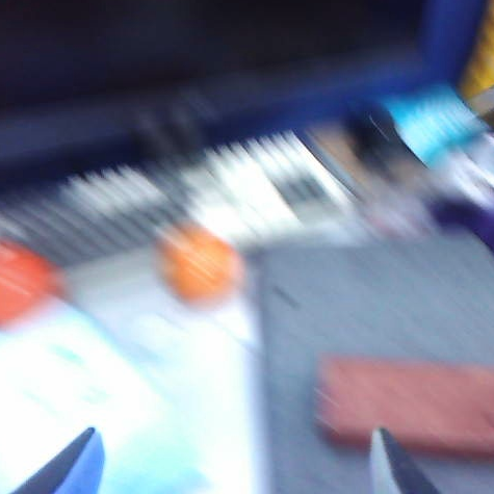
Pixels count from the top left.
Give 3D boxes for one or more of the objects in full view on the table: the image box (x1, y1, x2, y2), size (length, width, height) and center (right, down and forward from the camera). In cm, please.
orange ball: [160, 226, 242, 302], [10.7, 6.7, 6.2], [-5.9, 1.9, 51.3] cm

